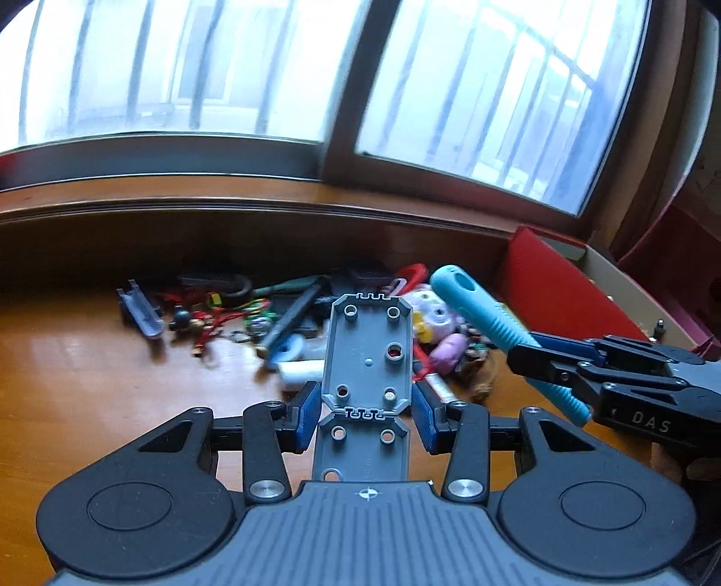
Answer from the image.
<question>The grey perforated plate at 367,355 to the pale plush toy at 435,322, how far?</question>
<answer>22.2 centimetres</answer>
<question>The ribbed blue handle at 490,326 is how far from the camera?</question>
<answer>19.2 centimetres</answer>
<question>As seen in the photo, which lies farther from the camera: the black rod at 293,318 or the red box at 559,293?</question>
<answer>the red box</answer>
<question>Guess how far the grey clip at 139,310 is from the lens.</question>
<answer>27.6 centimetres</answer>
